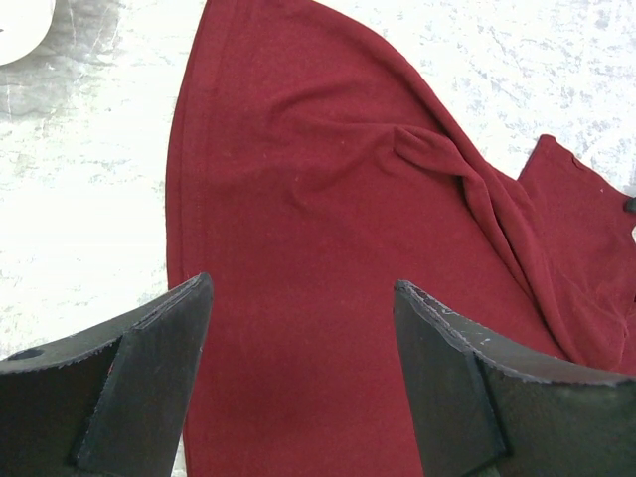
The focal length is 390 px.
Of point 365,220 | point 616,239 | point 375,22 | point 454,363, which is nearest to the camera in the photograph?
point 454,363

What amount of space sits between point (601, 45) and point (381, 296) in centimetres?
48.6

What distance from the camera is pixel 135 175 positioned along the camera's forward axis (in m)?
0.286

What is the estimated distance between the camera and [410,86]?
1.265 ft

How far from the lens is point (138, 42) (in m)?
0.296

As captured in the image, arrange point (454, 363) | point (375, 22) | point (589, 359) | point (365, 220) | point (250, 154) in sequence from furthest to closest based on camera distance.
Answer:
1. point (589, 359)
2. point (375, 22)
3. point (365, 220)
4. point (250, 154)
5. point (454, 363)

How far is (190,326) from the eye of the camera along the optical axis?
126mm

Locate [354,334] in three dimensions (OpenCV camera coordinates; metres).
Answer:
(0.032, 0.080, 0.335)

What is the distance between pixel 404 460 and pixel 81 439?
0.338m

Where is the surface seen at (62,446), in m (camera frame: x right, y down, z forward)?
(-0.044, 0.035, 0.066)

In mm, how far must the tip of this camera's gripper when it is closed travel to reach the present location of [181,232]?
174

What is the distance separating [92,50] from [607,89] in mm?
605

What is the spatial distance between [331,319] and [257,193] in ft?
0.398

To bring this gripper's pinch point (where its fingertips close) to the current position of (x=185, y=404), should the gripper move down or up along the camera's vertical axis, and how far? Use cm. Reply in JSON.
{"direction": "down", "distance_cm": 3.5}

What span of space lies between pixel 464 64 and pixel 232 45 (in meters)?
0.255

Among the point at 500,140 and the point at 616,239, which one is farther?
the point at 616,239

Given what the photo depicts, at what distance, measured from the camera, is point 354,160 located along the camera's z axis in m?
0.352

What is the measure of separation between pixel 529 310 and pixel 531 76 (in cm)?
27.8

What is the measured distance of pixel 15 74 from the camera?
264 mm

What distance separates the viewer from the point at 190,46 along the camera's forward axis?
0.311 meters

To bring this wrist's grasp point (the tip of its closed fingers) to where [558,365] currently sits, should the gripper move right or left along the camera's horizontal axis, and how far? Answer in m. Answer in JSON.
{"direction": "right", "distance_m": 0.051}

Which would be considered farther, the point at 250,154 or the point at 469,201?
the point at 469,201

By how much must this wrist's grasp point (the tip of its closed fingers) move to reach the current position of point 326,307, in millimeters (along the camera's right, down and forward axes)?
(14, 38, 178)

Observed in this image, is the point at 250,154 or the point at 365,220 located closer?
the point at 250,154

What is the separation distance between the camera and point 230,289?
301mm

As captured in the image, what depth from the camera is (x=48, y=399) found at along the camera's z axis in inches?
2.39

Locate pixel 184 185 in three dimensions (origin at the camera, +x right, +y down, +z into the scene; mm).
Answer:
(-101, -42, 296)
